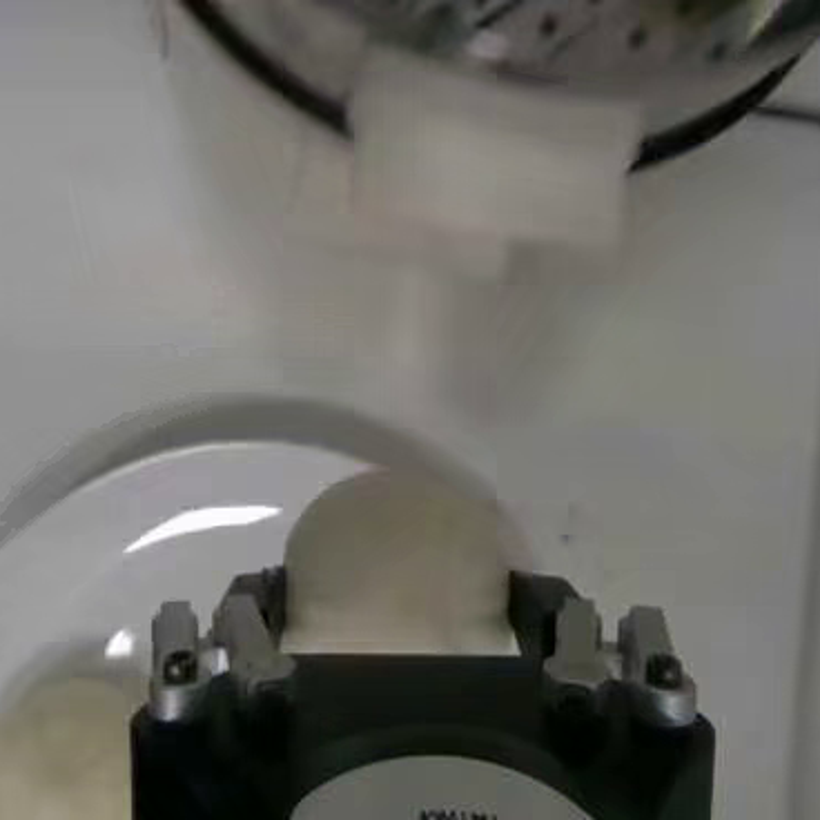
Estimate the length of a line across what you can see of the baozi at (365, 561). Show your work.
True span ~ 6.8 cm
Edge pixels: (284, 561), (506, 561)
Span in pixels = 506 - 284 = 222 px
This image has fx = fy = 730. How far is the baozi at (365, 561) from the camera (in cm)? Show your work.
Distance = focal length * true span / span in pixels = 730 * 6.8 / 222 = 22.4 cm
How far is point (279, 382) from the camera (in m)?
0.394
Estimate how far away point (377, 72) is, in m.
0.200
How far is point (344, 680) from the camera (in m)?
0.153
